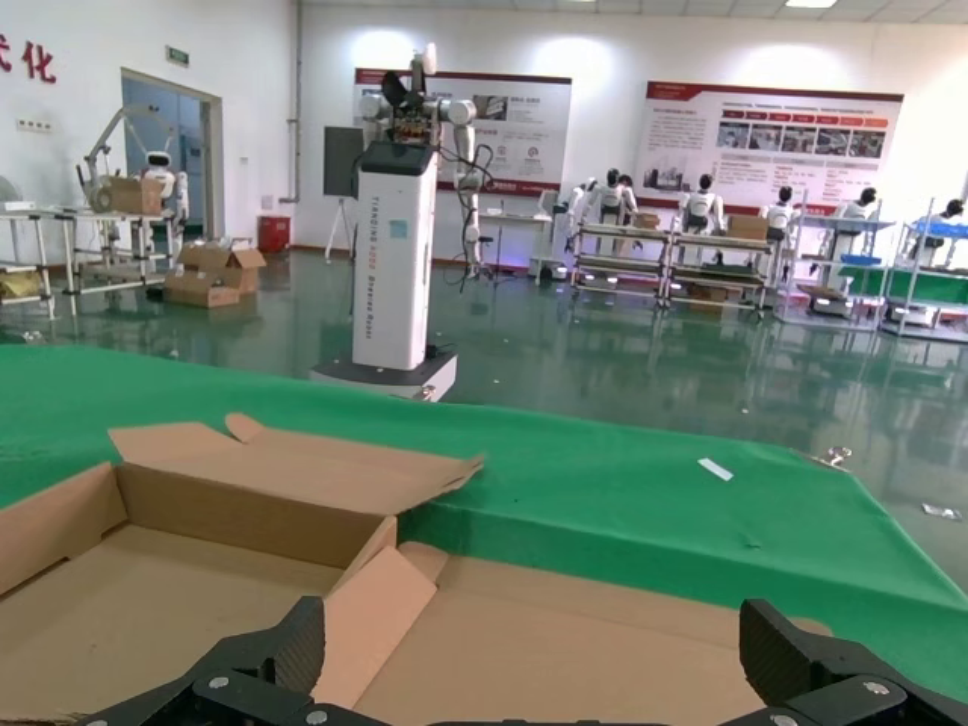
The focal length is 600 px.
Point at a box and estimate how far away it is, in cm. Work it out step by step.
Pixel: (744, 227)
Endpoints: (730, 225), (767, 229)
Apparent size = √((767 − 730)² + (229 − 225)²) = 37 px
Real size ≈ 34.7 cm
Distance from the camera = focal length × real size ÷ apparent size = 600 × 34.7 ÷ 37 = 562.7 cm
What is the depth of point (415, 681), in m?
0.343
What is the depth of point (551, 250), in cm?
636.8
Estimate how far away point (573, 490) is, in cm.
60.2
